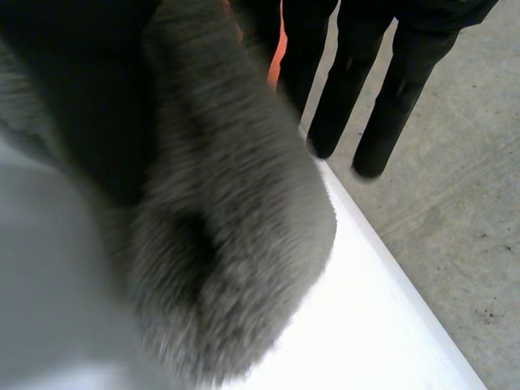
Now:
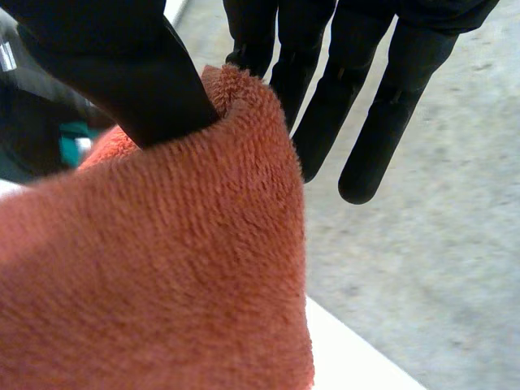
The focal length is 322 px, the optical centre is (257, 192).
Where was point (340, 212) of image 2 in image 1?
[510, 223]
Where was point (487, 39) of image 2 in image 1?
out of view
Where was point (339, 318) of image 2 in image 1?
[455, 340]
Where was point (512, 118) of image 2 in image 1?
out of view
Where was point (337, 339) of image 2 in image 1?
[460, 362]
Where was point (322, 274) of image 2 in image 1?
[453, 283]
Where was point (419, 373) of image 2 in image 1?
out of view
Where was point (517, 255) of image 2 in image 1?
out of view
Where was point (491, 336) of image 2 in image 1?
out of view
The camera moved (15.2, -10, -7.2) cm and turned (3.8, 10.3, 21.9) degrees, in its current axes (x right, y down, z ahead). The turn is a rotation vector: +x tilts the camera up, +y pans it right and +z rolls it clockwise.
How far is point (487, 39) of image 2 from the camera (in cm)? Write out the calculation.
Same point in image 1: out of view, so can't triangulate
Depth by eye: about 59.2 cm
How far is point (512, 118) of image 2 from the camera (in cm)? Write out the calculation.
Same point in image 1: out of view, so can't triangulate
Depth by eye: about 57.0 cm
